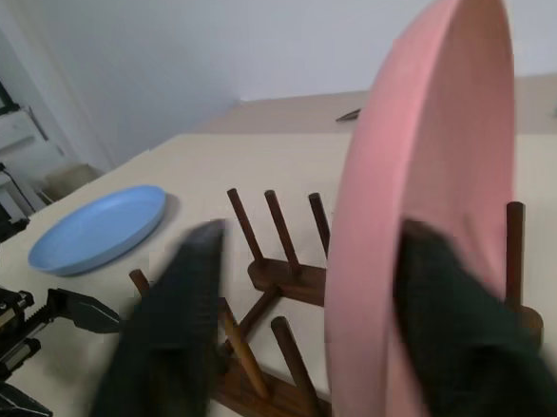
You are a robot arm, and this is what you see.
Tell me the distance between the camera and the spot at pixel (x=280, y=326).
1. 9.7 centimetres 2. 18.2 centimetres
2
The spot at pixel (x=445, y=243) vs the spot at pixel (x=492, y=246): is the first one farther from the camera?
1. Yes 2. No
2
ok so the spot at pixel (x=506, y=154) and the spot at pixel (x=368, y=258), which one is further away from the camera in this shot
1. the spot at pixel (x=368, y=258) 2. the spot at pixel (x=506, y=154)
2
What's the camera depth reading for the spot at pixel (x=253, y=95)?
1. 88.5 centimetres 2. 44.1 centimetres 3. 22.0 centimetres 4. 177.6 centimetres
1
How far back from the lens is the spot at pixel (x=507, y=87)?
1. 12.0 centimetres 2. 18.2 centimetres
2
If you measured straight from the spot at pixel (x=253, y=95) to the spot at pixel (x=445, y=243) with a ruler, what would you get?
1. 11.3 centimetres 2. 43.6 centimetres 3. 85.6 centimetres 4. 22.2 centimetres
3
